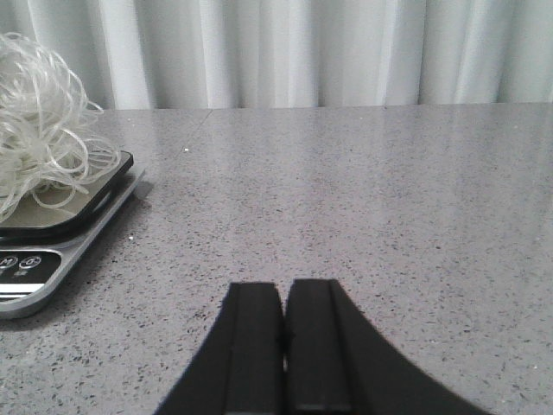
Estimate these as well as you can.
- Judging by depth only, is the surface at <421, 239> nearer to the viewer than the surface at <454, 323>? (yes/no)
- No.
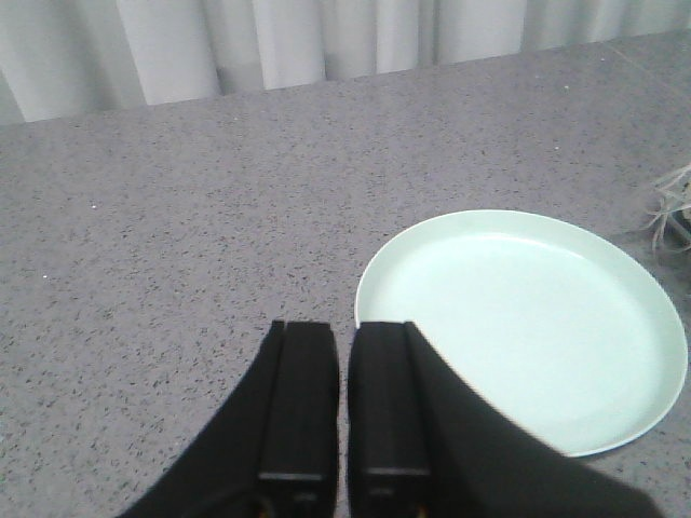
- Judging by depth only, is the surface at <555, 309> nearer to the viewer than the surface at <385, 413>? (yes/no)
- No.
